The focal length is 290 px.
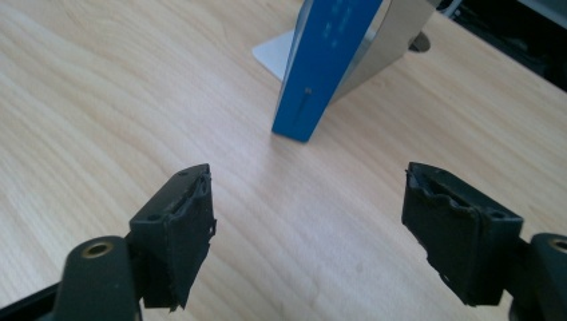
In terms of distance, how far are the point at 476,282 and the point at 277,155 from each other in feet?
0.481

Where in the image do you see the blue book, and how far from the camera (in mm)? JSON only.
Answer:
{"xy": [328, 60], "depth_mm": 151}

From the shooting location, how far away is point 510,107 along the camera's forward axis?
28.7 cm

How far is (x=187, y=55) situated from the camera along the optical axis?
23.1 cm

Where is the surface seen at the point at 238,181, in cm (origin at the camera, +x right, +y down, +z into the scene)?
(-2.8, 1.3, 18.7)

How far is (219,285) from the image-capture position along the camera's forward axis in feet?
0.507

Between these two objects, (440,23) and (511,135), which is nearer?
(511,135)

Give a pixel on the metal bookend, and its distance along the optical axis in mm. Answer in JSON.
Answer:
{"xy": [393, 40], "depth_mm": 232}

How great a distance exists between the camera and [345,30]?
5.33 inches

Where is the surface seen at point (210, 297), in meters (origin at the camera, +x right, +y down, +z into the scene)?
(-0.037, 0.071, 0.151)

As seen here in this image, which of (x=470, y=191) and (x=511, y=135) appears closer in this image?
(x=470, y=191)

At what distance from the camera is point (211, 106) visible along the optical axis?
0.693 feet

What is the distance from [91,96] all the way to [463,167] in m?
0.282

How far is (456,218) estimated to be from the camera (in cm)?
7.2

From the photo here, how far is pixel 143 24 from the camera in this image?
238 millimetres

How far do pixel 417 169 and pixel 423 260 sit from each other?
12.4 cm

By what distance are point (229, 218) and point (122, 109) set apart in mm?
105

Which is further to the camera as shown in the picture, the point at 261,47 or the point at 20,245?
the point at 261,47

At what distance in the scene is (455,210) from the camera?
0.072 metres
